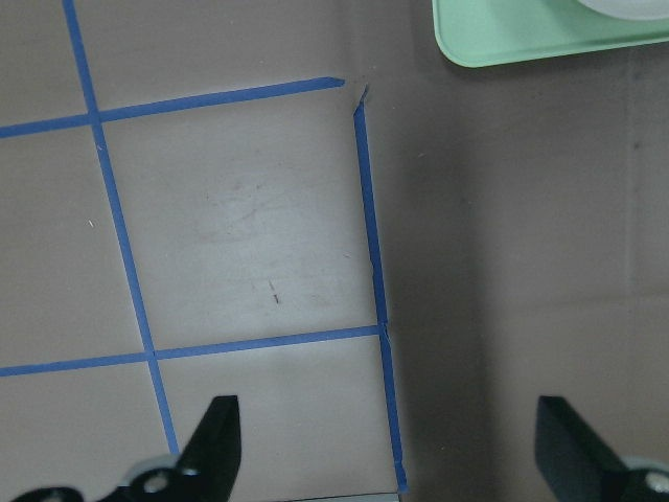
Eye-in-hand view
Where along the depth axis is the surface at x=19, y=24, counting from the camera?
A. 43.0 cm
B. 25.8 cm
A. 43.0 cm
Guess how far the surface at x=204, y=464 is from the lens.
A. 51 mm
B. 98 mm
B. 98 mm
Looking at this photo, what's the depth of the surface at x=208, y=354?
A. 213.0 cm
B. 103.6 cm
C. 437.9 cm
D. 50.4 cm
D. 50.4 cm
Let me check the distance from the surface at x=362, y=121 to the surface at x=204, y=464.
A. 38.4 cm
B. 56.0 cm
A. 38.4 cm
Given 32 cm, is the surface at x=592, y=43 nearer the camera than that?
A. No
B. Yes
A. No
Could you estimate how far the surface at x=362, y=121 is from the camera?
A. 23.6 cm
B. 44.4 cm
B. 44.4 cm
